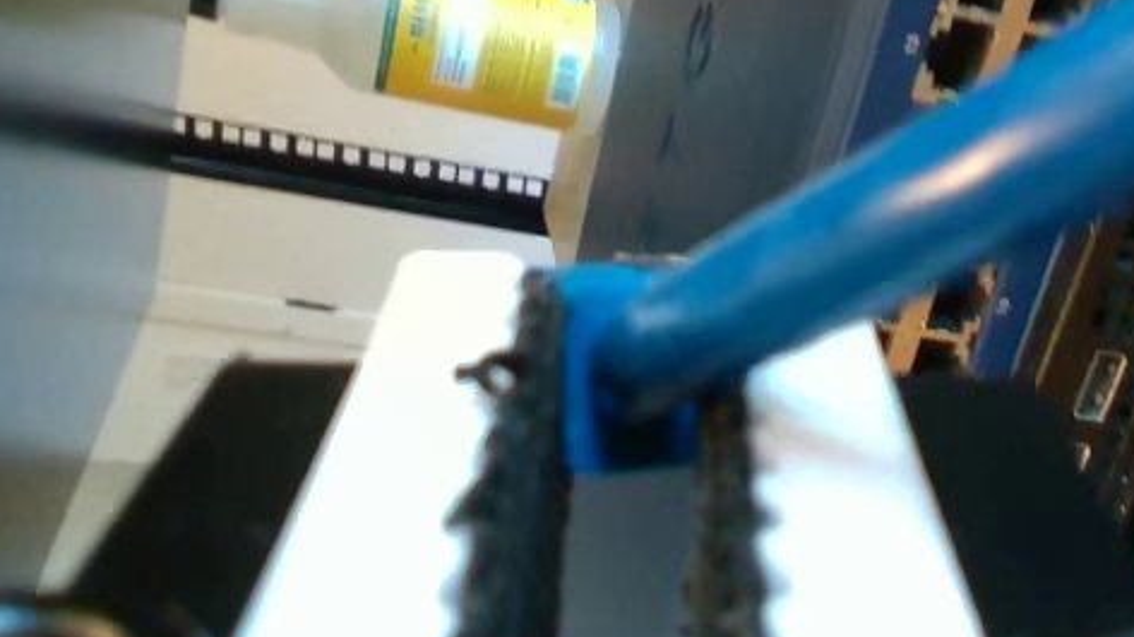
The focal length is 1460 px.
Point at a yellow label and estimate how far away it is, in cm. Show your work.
Position in the image: (488, 44)
Edges: (388, 22), (590, 65)
Apparent size = sqrt((590 - 388)^2 + (65 - 22)^2) = 207 px
Actual size: about 9.7 cm
Distance from the camera = focal length * actual size / apparent size = 1460 * 9.7 / 207 = 68.4 cm
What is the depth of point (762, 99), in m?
0.30
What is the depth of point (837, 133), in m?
0.25
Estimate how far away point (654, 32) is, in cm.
42.4
